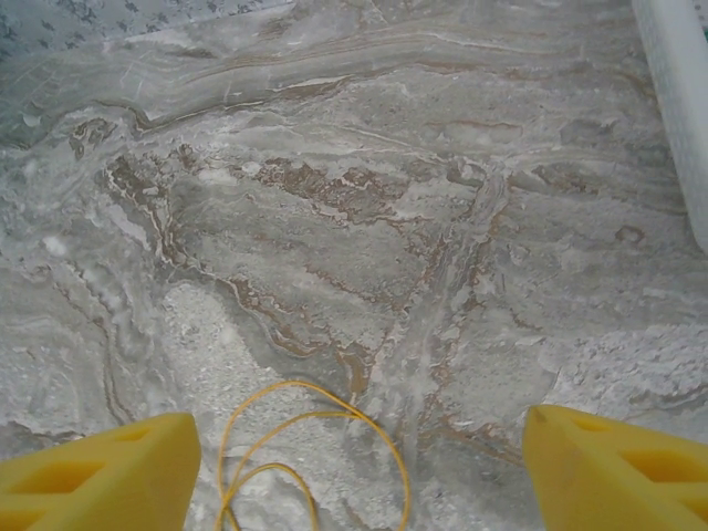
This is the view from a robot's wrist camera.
axial distance tip to the white basket located at (672, 30) - 5 inches
the white basket located at (672, 30) lateral position vs fingertips - 5 inches to the right
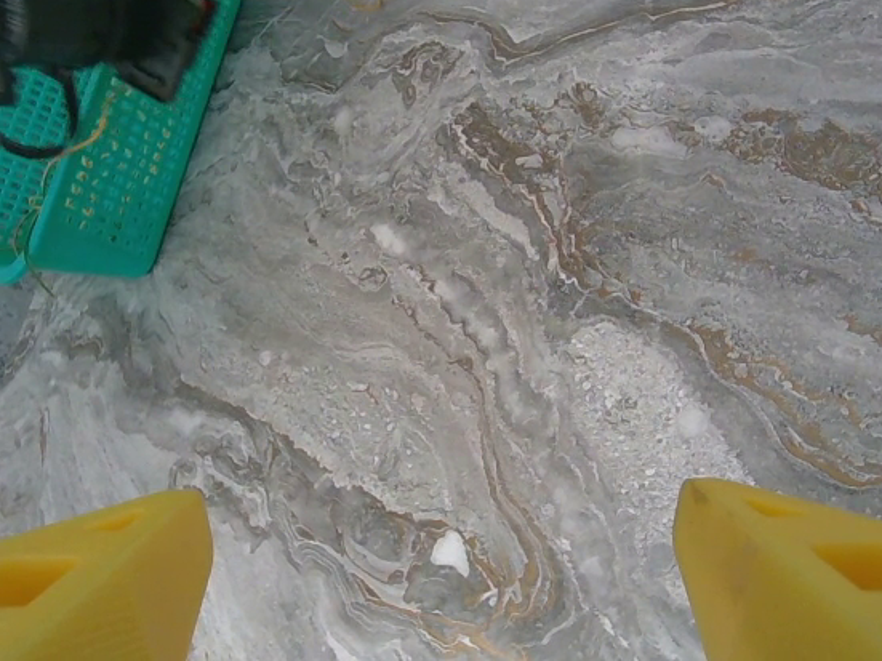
axial distance tip to the teal basket located at (88, 212) - 14 inches
the teal basket located at (88, 212) lateral position vs fingertips - 10 inches to the left
